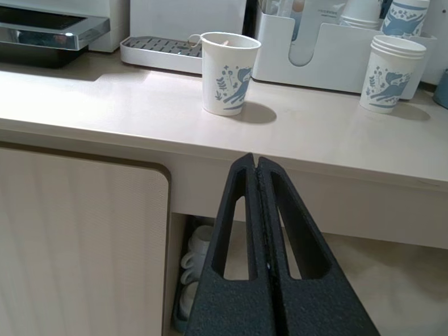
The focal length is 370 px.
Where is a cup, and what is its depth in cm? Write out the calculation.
Position in the image: (396, 53)
Edge pixels: (382, 112), (400, 38)
Size in the image = sqrt((400 - 382)^2 + (112 - 38)^2) = 76 px
Actual size ≈ 11.3 cm
Distance from the camera = focal length * actual size / size in the image = 370 * 11.3 / 76 = 55.0 cm
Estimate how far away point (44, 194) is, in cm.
44.8
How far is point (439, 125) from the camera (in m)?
0.563
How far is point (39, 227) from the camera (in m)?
0.480
